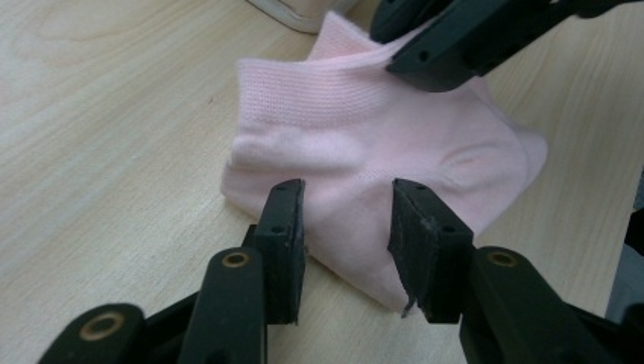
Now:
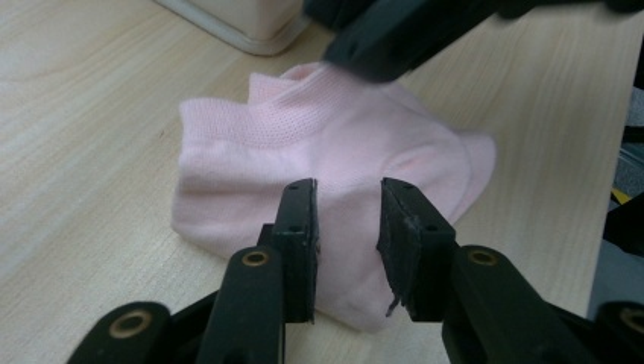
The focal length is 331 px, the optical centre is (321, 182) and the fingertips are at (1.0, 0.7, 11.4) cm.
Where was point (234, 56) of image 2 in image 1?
[281, 32]
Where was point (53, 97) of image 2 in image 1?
[110, 57]
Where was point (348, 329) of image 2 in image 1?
[377, 306]
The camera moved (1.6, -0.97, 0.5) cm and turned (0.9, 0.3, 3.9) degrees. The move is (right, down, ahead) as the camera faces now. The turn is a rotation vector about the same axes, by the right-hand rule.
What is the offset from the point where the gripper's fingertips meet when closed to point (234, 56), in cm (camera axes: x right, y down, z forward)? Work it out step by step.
Match in image 1: (281, 32)
Lens distortion: small
With the camera's turn undone = (281, 32) rotated by (-0.9, -0.3, -3.9) degrees = (270, 41)
Parallax in x = 270 - 234 = 36 px
Pixels from centre = 270 - 321 = -51 px
Depth = (focal length · move right - pixels from centre · move ahead) / parallax = (331 · 1.6 - (-51) · 0.5) / 36 = (529.6 - (-25.5)) / 36 = 555.1 / 36 = 15.4 cm
Right of the camera = (x - centre x) · depth / focal length = (234 - 321) · 15.4 / 331 = -4.0 cm
Down from the camera = (y - centre y) · depth / focal length = (56 - 182) · 15.4 / 331 = -5.9 cm
Offset = (right, down, depth) - fingertips = (-4.0, -5.9, 15.4) - (1.0, 0.7, 11.4) = (-5.0, -6.6, 4.0) cm
Between the fingers? no
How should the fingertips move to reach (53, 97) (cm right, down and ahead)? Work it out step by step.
Match in image 1: (110, 57)
Lens distortion: small
With the camera's turn undone = (110, 57) rotated by (-0.9, -0.3, -3.9) degrees = (101, 77)
Parallax in x = 101 - 53 = 48 px
Pixels from centre = 101 - 321 = -220 px
Depth = (focal length · move right - pixels from centre · move ahead) / parallax = (331 · 1.6 - (-220) · 0.5) / 48 = (529.6 - (-110)) / 48 = 639.6 / 48 = 13.3 cm
Right of the camera = (x - centre x) · depth / focal length = (53 - 321) · 13.3 / 331 = -10.8 cm
Down from the camera = (y - centre y) · depth / focal length = (97 - 182) · 13.3 / 331 = -3.4 cm
Offset = (right, down, depth) - fingertips = (-10.8, -3.4, 13.3) - (1.0, 0.7, 11.4) = (-11.8, -4.1, 1.9) cm
Between the fingers? no
